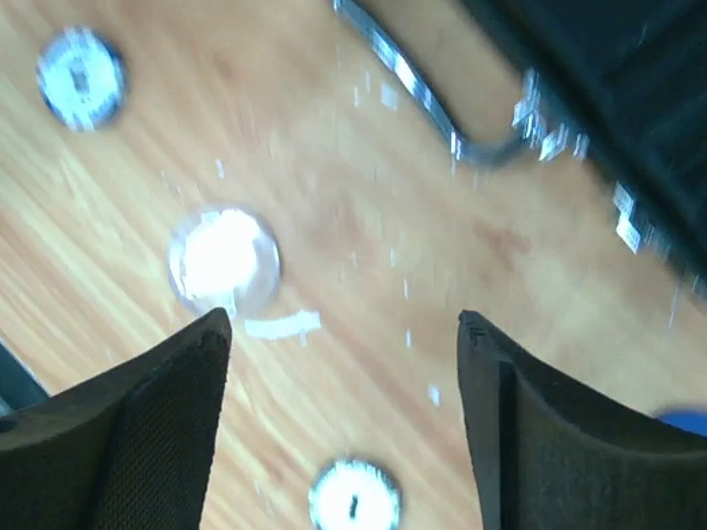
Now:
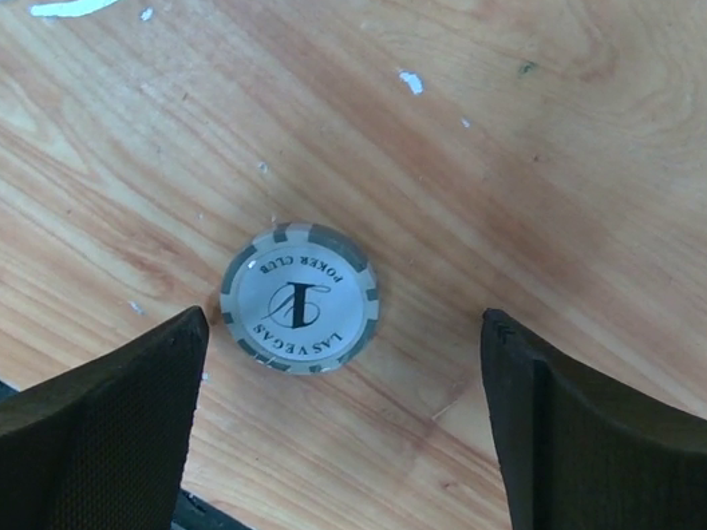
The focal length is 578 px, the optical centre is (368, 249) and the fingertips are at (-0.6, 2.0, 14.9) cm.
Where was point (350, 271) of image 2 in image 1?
[385, 491]
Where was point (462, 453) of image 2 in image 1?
out of view
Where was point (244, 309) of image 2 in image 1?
[322, 502]
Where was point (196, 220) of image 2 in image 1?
[302, 445]
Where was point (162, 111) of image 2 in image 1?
[298, 385]
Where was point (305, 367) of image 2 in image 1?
out of view
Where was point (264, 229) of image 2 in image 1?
[340, 456]
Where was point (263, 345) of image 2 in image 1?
[328, 527]
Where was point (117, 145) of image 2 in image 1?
[270, 397]
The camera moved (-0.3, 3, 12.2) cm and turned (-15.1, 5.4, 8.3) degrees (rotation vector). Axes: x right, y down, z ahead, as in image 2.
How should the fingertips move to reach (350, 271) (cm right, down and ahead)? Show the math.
Match in image 1: (385, 491)
Lens distortion: small
Without the rotation = (385, 491) rotated by (15.1, -5.4, -8.3) degrees = (353, 326)
Disparity in y = 326 - 271 = 55 px
Pixels from centre = 326 - 249 = 77 px
Depth = (focal length · move down - pixels from centre · move ahead) / disparity = (578 · 3 - 77 · 12.2) / 55 = (1734 - 939.4) / 55 = 794.6 / 55 = 14.4 cm
Right of the camera = (x - centre x) · depth / focal length = (350 - 368) · 14.4 / 578 = -0.4 cm
Down from the camera = (y - centre y) · depth / focal length = (271 - 249) · 14.4 / 578 = 0.5 cm
From the fingertips = (right, down, depth) - fingertips = (-0.4, 0.5, 14.4) - (-0.6, 2.0, 14.9) = (0.2, -1.5, -0.5) cm
Between the fingers? maybe
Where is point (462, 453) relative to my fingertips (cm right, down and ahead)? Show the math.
Match in image 1: out of view, so can't triangulate
Depth by eye ≈ 16.7 cm
Right of the camera = (x - centre x) · depth / focal length = (462 - 368) · 16.7 / 578 = 2.7 cm
Down from the camera = (y - centre y) · depth / focal length = (453 - 249) · 16.7 / 578 = 5.9 cm
From the fingertips = (right, down, depth) - fingertips = (2.7, 5.9, 16.7) - (-0.6, 2.0, 14.9) = (3.3, 3.9, 1.8) cm
Between the fingers? no
